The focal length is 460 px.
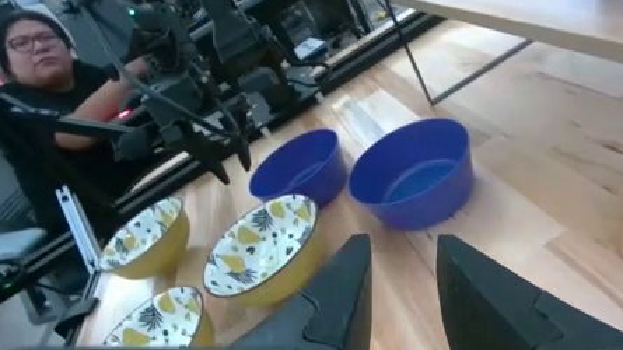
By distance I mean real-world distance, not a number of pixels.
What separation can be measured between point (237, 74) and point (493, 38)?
0.387 metres

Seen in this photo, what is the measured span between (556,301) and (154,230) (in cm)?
62.1

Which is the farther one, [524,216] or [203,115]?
[203,115]

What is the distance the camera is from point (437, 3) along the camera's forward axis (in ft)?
1.222

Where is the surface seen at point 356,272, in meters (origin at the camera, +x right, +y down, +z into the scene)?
(0.008, 0.018, 0.083)

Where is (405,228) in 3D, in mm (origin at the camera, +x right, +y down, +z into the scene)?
(85, 48, 402)

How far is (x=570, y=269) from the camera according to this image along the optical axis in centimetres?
28.6

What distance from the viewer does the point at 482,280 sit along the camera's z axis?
7.7 cm

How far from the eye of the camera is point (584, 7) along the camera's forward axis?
232 millimetres

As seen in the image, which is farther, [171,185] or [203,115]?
[171,185]

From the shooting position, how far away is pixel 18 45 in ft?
4.340

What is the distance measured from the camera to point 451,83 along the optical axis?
58.6cm

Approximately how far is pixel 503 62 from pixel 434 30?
249mm

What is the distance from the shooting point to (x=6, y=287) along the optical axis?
33.29 inches

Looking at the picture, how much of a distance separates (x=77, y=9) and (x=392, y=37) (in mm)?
533

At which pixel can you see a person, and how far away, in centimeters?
[37,51], 133.4 centimeters

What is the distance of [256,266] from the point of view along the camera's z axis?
45.9 cm

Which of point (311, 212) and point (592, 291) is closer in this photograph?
point (592, 291)
